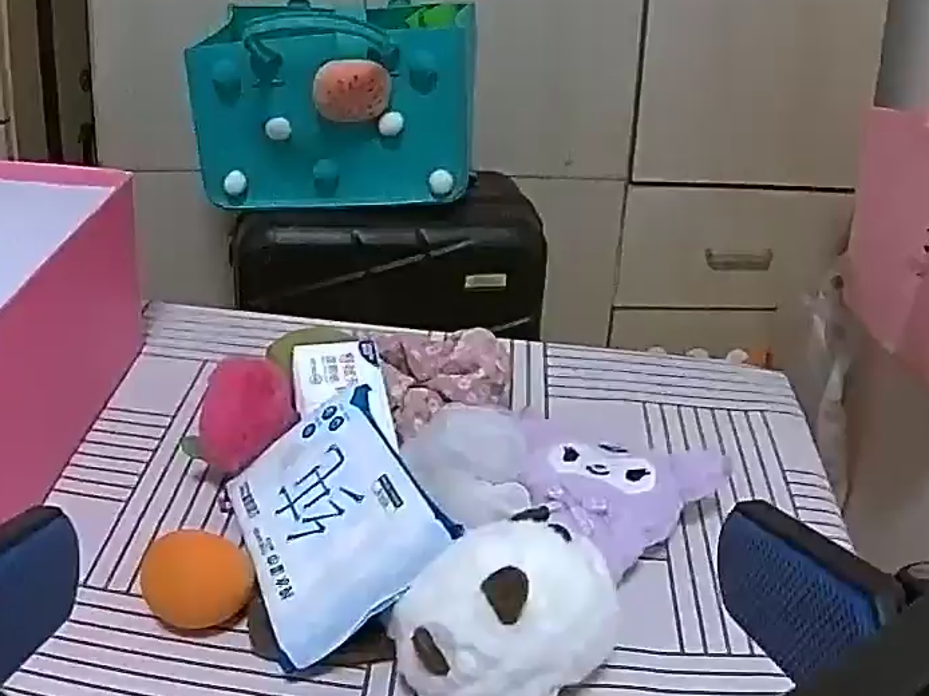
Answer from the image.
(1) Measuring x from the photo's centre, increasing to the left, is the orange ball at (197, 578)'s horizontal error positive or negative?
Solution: positive
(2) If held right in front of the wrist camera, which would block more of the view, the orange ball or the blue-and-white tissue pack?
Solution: the blue-and-white tissue pack
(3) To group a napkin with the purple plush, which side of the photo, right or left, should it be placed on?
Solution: right
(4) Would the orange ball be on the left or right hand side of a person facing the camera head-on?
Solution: right
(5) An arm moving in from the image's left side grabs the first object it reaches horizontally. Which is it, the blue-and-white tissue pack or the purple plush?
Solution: the blue-and-white tissue pack
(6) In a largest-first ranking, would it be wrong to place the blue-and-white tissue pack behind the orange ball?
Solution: yes
